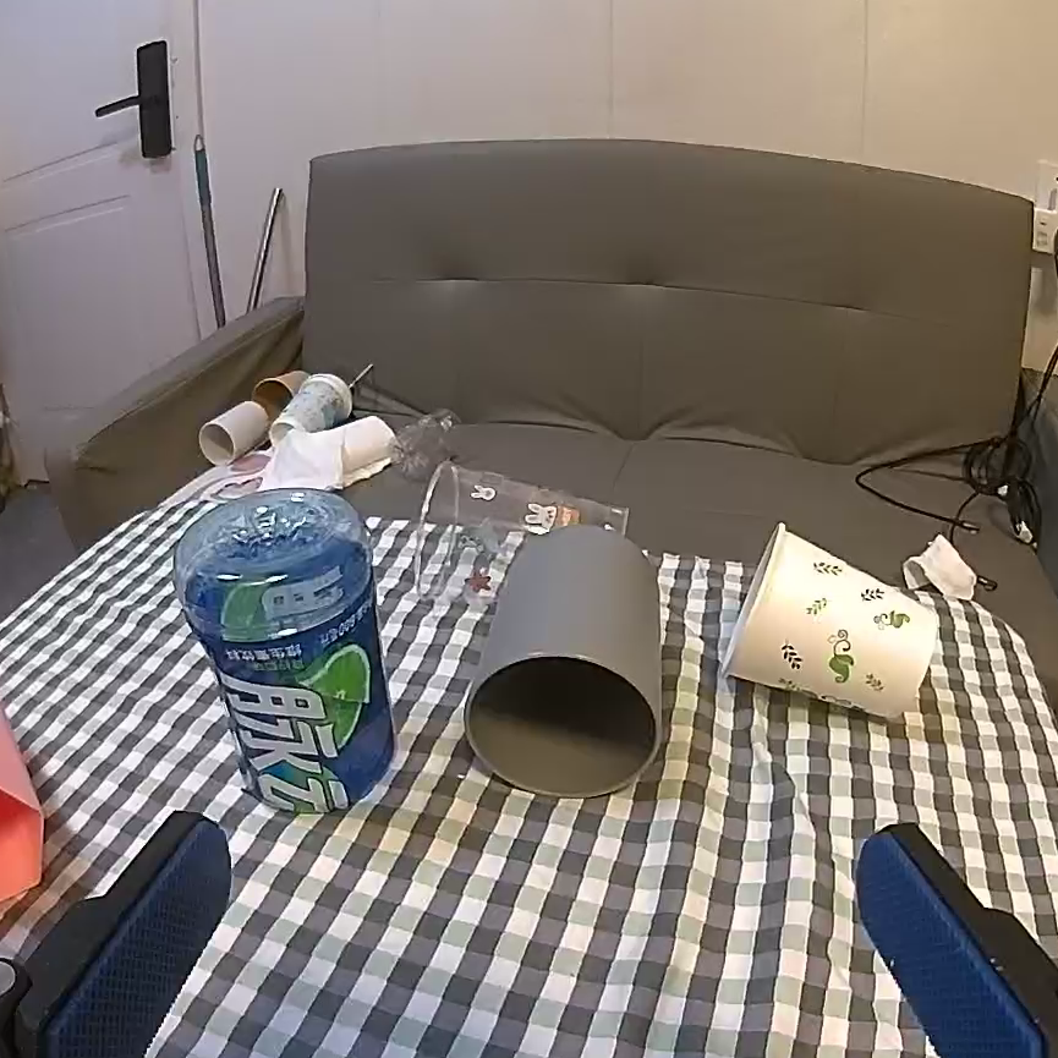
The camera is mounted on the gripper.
### If this photo were mirrored horizontally, which would appear on the right, the blue bottle at x=273, y=574 or the white paper cup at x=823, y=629?
the blue bottle

### Is the pixel column number of the white paper cup lower than that of the image's centre column?
no

